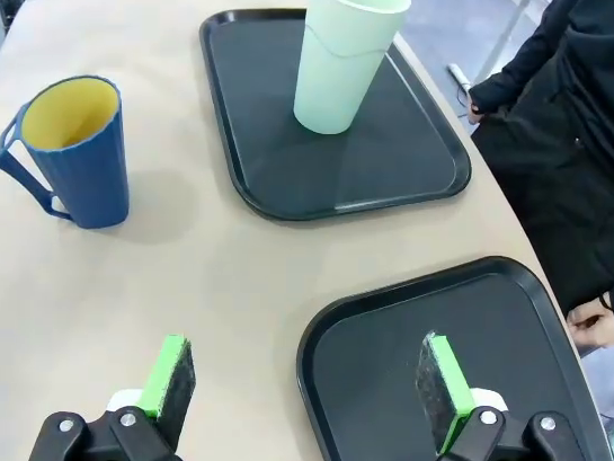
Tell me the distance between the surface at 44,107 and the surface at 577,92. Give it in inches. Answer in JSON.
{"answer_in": 21.9}
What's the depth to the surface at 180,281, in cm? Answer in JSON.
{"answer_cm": 31.5}
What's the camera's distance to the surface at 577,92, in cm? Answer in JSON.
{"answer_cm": 40.3}
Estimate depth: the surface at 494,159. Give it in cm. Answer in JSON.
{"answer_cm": 54.2}
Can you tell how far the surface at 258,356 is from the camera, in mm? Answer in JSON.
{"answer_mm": 297}
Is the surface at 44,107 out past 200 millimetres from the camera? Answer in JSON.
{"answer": true}
